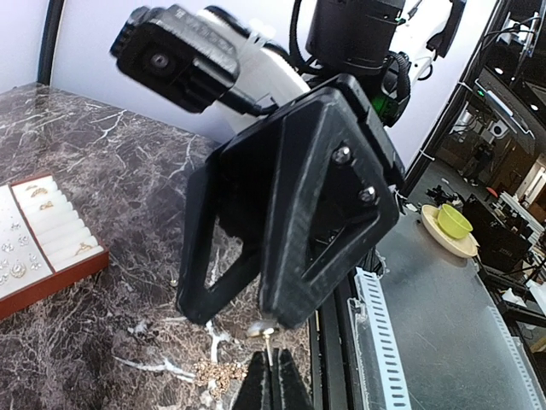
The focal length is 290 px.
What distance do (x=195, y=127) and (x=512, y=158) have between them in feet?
18.145

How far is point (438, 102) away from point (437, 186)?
13.195 ft

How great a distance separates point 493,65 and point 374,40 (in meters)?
0.601

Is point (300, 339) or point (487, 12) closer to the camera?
point (300, 339)

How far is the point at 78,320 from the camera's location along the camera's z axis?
206 mm

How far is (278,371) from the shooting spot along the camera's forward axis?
77mm

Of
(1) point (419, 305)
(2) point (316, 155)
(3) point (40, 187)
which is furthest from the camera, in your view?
(1) point (419, 305)

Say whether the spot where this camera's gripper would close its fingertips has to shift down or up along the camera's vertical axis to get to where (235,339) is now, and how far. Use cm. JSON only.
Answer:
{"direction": "down", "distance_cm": 7.3}

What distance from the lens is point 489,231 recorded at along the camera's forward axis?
262.0 centimetres

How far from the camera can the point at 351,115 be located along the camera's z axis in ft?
0.376

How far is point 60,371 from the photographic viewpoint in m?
0.163

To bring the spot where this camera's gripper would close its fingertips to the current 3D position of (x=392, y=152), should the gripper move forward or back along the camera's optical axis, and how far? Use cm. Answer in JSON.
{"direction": "forward", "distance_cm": 4.0}

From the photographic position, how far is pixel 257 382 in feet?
0.231

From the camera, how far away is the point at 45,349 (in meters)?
0.170

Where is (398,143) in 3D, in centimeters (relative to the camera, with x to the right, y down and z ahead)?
(32.5, -15.4, 65.5)

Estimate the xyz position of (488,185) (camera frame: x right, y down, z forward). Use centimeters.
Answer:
(402.6, -37.0, 423.8)

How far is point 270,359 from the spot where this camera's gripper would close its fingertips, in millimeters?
10

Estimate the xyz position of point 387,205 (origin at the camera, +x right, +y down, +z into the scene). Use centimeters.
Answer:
(5.5, 0.0, 12.5)

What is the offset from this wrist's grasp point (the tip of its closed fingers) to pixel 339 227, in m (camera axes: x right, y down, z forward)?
(0.031, -0.044, 0.036)

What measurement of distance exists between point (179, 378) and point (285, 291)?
188mm

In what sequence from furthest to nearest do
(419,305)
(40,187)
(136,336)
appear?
1. (419,305)
2. (40,187)
3. (136,336)

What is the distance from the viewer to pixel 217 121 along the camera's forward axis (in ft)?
2.037

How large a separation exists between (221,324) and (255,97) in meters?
0.214

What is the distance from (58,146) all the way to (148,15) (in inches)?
15.99

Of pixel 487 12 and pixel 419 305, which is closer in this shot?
pixel 419 305

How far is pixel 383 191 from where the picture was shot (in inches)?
4.87

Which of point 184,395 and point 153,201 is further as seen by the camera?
point 153,201
